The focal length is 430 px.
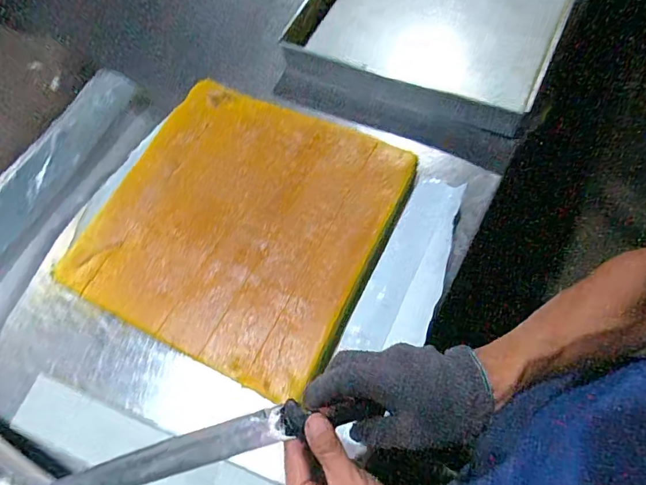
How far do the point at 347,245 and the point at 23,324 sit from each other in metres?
0.51

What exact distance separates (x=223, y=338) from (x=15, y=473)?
0.840ft

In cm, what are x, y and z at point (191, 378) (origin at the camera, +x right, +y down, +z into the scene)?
(-17.9, 18.5, 57.9)

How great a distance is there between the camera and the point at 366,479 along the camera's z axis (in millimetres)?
314

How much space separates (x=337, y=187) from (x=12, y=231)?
511 millimetres

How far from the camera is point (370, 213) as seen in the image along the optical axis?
64.4cm

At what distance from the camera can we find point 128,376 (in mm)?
592

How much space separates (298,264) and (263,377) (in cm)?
16.8

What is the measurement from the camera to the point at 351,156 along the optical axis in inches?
25.72

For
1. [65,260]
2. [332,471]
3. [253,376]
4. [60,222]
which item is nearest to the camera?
[332,471]

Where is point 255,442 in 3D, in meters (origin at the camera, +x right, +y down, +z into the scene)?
(-0.052, 0.156, 0.332)

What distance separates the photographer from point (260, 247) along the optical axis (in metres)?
0.63

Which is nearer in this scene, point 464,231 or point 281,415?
point 281,415

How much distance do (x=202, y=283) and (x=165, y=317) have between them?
0.07m

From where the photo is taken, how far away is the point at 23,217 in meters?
0.67

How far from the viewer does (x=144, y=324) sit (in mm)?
585

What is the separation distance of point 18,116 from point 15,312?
333 mm

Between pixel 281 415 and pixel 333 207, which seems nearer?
pixel 281 415

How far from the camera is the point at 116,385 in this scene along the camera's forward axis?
0.59m

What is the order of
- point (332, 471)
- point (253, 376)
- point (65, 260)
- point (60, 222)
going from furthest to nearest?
point (60, 222) > point (65, 260) > point (253, 376) > point (332, 471)

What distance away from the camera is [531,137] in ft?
1.76

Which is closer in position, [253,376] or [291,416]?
[291,416]

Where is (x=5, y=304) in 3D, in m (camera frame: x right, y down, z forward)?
(-0.494, 0.097, 0.663)
